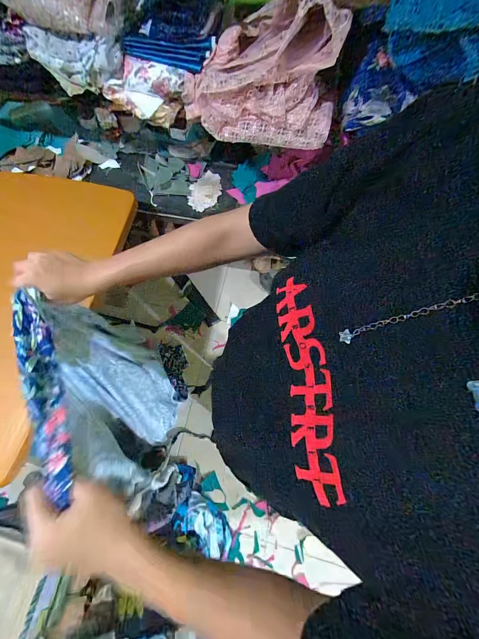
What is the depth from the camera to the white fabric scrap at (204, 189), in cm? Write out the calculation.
Edge pixels: (207, 170), (207, 210)
Actual size across the view ≈ 13.2 cm
Size in the image = 210 - 170 = 40 px
Focal length ≈ 280 px
Distance from the camera = focal length · actual size / size in the image = 280 · 13.2 / 40 = 92.4 cm
